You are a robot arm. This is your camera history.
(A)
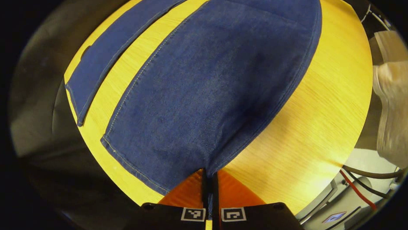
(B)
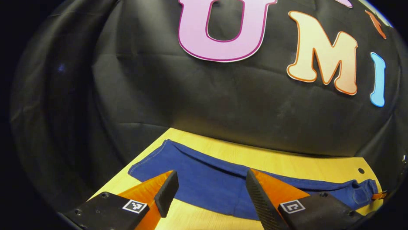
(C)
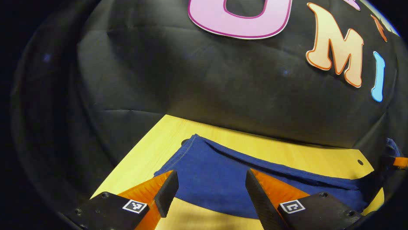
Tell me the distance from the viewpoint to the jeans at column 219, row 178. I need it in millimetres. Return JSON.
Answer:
{"answer_mm": 316}
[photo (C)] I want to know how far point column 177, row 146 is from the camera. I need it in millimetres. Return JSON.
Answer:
{"answer_mm": 398}
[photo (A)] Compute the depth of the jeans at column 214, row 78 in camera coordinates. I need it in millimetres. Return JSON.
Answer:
{"answer_mm": 139}
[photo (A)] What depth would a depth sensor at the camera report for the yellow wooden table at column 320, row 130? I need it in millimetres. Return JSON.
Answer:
{"answer_mm": 109}
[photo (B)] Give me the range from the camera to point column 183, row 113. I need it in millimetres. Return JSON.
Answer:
{"answer_mm": 550}
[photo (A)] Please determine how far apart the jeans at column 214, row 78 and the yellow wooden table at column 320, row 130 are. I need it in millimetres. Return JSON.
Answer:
{"answer_mm": 130}
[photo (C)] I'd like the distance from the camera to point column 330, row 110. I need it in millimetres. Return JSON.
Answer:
{"answer_mm": 353}
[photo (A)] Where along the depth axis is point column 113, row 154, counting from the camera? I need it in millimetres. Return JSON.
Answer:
{"answer_mm": 164}
